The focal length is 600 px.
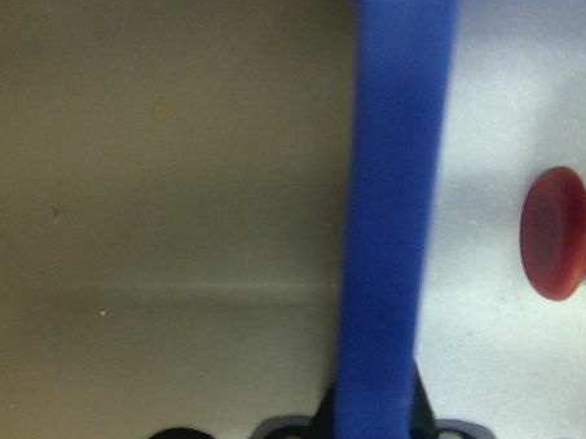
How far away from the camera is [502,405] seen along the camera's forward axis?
209mm

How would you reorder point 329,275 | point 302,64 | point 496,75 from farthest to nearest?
point 329,275, point 302,64, point 496,75

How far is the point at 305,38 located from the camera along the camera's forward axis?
0.195 metres

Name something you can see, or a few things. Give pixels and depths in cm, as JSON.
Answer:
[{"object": "red button", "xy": [558, 231], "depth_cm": 15.3}]

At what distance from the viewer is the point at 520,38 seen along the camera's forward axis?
0.565ft

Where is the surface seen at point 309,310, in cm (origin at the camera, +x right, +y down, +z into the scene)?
(0.7, 3.5, 23.0)

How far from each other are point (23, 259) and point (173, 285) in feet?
0.183

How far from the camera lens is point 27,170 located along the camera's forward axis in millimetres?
215

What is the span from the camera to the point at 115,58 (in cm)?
20.1

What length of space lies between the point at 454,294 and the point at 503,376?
0.036 meters

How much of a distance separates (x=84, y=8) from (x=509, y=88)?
0.137 meters

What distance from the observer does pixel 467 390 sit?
0.445ft

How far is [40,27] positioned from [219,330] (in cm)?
12.5

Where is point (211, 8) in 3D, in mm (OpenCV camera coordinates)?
(-26, -69, 194)

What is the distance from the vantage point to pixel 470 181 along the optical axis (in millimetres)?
185

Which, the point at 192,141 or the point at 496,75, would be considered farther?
the point at 192,141

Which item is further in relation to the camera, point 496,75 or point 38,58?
point 38,58

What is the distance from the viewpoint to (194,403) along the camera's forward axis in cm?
24.7
